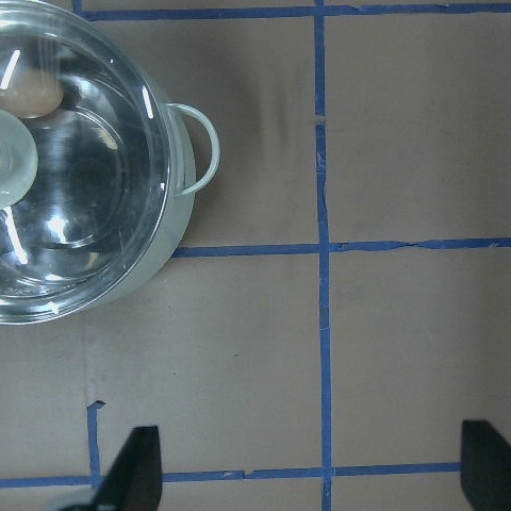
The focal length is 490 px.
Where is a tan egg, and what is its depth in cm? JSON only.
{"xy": [32, 95], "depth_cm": 42.3}
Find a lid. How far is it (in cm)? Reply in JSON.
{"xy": [49, 159], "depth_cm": 45.3}
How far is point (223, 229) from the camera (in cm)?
50.4
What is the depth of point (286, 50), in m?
0.492
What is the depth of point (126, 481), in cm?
11.5
